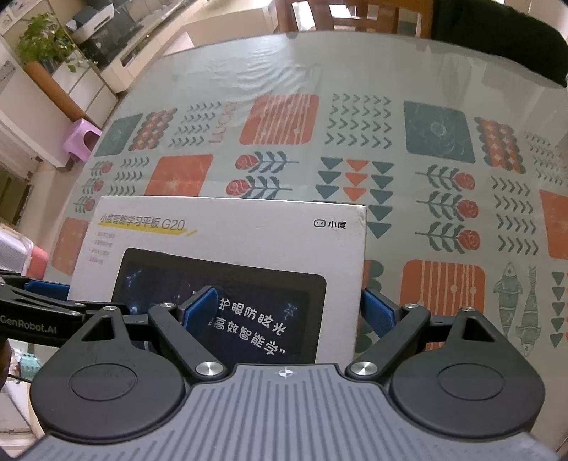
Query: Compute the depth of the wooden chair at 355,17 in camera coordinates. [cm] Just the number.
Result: 51.2
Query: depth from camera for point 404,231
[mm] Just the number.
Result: 263
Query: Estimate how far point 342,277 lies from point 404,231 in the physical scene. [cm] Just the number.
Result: 16.6
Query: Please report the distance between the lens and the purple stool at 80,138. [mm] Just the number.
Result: 1549
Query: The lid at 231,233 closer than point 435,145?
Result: Yes
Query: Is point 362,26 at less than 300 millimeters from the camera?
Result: No
